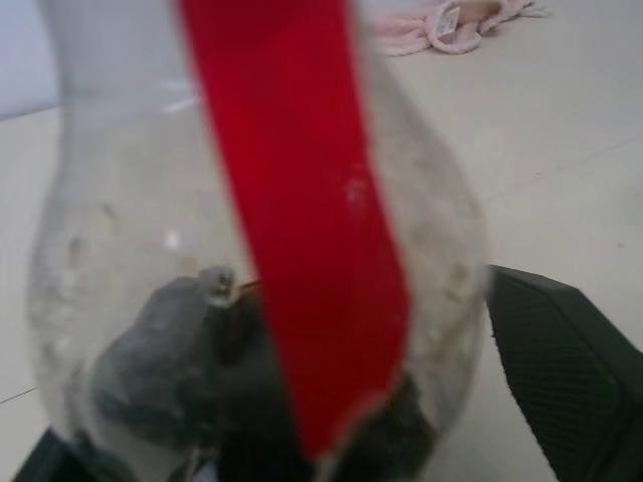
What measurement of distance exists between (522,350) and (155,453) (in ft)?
0.222

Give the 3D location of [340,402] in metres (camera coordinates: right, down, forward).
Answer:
(0.002, 0.027, 0.067)

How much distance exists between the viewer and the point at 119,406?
62 millimetres

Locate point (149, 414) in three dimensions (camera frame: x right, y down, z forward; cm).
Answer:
(-2.7, 2.6, 6.1)

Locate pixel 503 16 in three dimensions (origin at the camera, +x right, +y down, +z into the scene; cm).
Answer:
(24.0, -30.7, 53.1)

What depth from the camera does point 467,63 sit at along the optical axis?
0.421 meters

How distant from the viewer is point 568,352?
0.216 feet

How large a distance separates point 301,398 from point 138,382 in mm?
27

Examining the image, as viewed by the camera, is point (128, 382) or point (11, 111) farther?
point (11, 111)

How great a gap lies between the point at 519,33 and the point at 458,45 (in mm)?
98

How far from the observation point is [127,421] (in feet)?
0.200

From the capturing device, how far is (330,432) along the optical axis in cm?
6.3

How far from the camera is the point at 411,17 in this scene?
19.59 inches

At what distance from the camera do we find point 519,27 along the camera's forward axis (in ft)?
1.646

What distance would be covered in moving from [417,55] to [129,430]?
49.1 centimetres

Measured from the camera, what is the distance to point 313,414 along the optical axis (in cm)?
6.5

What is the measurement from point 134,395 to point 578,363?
71mm

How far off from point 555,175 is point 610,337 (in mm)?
214

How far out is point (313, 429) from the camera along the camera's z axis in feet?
0.209
